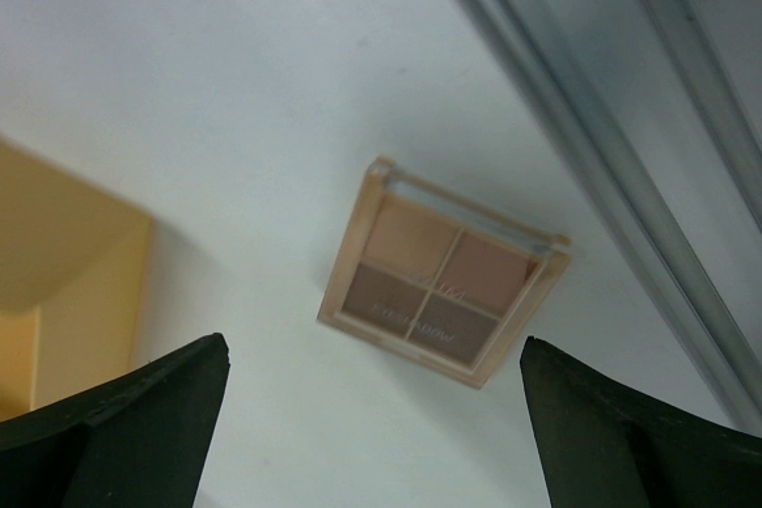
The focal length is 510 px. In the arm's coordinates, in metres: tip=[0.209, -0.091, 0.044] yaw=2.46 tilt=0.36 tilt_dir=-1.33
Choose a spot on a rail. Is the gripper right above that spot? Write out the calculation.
Rail: at (630, 168)
Where the gripper would land: (408, 277)
Offset right in the image ≈ 0.063 m
Offset up in the image ≈ 0.042 m
Image right, in the arm's axes = (cos(yaw), sin(yaw)) = (cos(2.46), sin(2.46)) = (-0.777, 0.630)
Image up, in the arm's axes = (-sin(yaw), cos(yaw)) = (-0.630, -0.777)
Move = offset right × image right + offset up × image up = 0.063 × (-0.777, 0.630) + 0.042 × (-0.630, -0.777) = (-0.075, 0.007) m
New position = tip + move = (0.209, -0.091) + (-0.075, 0.007) = (0.134, -0.084) m
Distance to move = √((-0.075)² + 0.007²) = 0.075 m
Lined up (within 0.02 m)? 0.075 ≥ 0.02, so no
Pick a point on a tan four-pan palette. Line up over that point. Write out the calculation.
Tan four-pan palette: at (444, 272)
Where the gripper would land: (408, 277)
Offset right in the image ≈ 0.012 m
Offset up in the image ≈ 0.004 m
Image right, in the arm's axes = (cos(yaw), sin(yaw)) = (cos(2.46), sin(2.46)) = (-0.777, 0.630)
Image up, in the arm's axes = (-sin(yaw), cos(yaw)) = (-0.630, -0.777)
Move = offset right × image right + offset up × image up = 0.012 × (-0.777, 0.630) + 0.004 × (-0.630, -0.777) = (-0.012, 0.004) m
New position = tip + move = (0.209, -0.091) + (-0.012, 0.004) = (0.197, -0.087) m
Distance to move = √((-0.012)² + 0.004²) = 0.013 m
Already lined up (within 0.02 m)? 0.013 < 0.02, so yes
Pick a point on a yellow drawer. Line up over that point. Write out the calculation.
Yellow drawer: at (53, 286)
Where the gripper would land: (408, 277)
Offset right in the image ≈ -0.101 m
Offset up in the image ≈ 0.010 m
Image right, in the arm's axes = (cos(yaw), sin(yaw)) = (cos(2.46), sin(2.46)) = (-0.777, 0.630)
Image up, in the arm's axes = (-sin(yaw), cos(yaw)) = (-0.630, -0.777)
Move = offset right × image right + offset up × image up = -0.101 × (-0.777, 0.630) + 0.010 × (-0.630, -0.777) = (0.072, -0.071) m
New position = tip + move = (0.209, -0.091) + (0.072, -0.071) = (0.281, -0.162) m
Distance to move = √(0.072² + (-0.071)²) = 0.101 m
Already lined up (within 0.02 m)? 0.101 ≥ 0.02, so no
